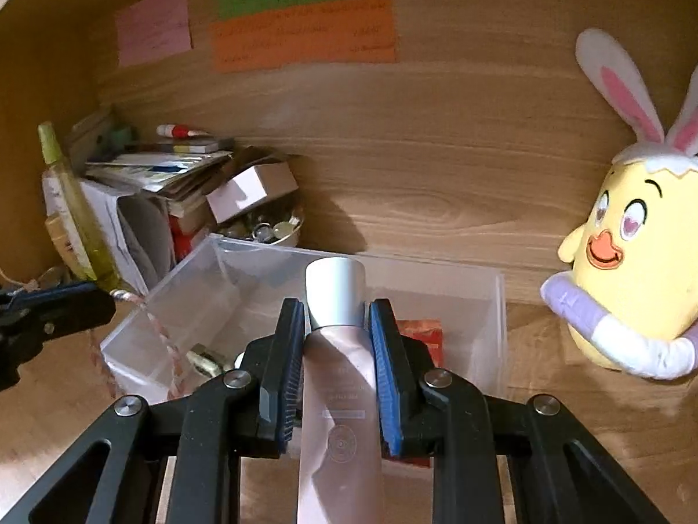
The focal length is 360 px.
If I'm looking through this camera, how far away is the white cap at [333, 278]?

It's roughly 4.7 inches from the lens.

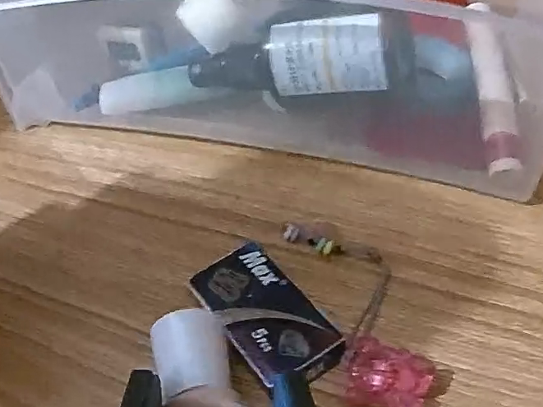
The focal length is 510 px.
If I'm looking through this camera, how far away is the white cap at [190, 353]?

It's roughly 5.1 inches from the lens.

